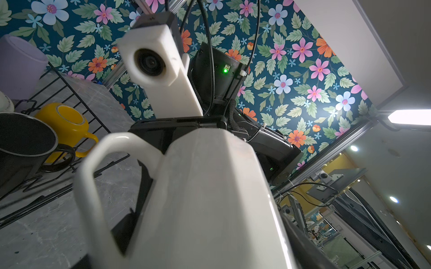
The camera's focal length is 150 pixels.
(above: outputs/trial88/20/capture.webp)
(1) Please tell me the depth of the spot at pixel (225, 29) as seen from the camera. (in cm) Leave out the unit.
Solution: 74.1
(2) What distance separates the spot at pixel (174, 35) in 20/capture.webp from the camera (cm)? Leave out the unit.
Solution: 11.2
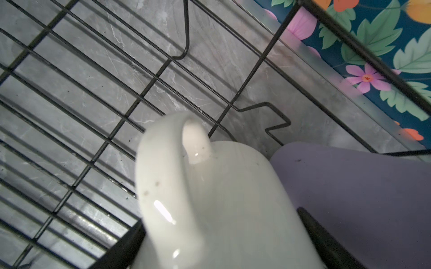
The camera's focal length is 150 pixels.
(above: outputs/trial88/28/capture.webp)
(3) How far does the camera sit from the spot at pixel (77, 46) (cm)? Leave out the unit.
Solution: 16.7
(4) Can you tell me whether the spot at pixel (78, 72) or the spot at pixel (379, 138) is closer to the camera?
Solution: spot at pixel (78, 72)
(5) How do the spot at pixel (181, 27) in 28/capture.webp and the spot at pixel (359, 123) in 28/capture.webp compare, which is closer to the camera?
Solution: spot at pixel (181, 27) in 28/capture.webp
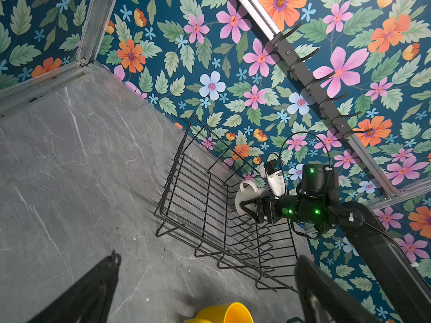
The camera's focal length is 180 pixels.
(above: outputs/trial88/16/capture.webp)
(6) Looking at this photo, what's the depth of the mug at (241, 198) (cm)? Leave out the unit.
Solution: 51.1
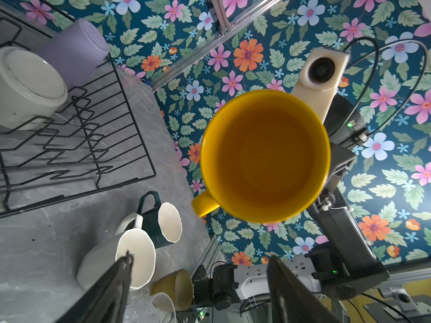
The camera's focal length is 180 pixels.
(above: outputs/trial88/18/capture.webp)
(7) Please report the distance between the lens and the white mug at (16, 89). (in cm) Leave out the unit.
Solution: 20.9
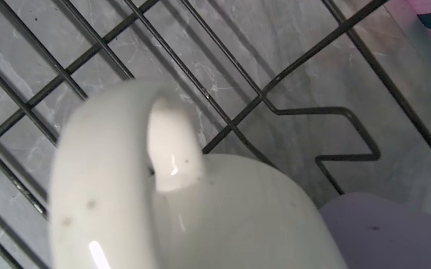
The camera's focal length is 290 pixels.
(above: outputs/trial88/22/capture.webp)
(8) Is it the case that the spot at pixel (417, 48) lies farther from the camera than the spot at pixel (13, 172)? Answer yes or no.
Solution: Yes.
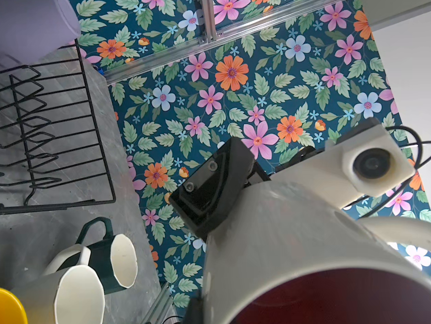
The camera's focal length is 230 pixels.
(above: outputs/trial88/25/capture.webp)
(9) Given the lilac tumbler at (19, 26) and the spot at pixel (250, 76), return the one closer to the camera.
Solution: lilac tumbler at (19, 26)
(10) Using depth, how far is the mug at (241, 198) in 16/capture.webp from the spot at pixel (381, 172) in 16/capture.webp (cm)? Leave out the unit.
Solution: 59.6
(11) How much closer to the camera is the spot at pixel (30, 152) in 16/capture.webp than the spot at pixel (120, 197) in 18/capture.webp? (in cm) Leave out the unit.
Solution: 11.6
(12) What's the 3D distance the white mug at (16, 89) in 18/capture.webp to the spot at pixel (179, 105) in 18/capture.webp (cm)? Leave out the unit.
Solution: 66.3
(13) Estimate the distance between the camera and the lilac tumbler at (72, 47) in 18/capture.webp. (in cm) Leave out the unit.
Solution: 29.5
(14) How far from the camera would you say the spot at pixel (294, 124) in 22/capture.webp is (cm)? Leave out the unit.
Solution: 19.5
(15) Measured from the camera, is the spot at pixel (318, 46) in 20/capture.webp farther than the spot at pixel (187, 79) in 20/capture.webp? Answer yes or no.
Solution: Yes.
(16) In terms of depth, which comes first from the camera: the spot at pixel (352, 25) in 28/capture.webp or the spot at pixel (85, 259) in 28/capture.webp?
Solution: spot at pixel (85, 259) in 28/capture.webp
